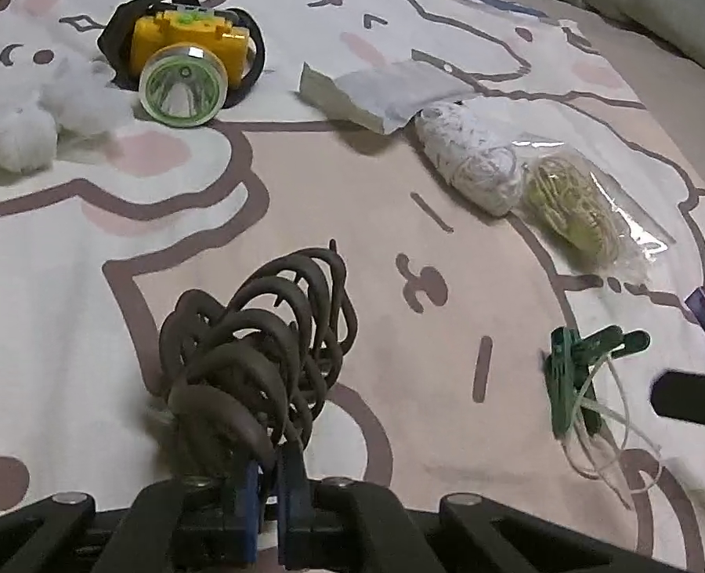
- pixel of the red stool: not in the image
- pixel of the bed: (428, 248)
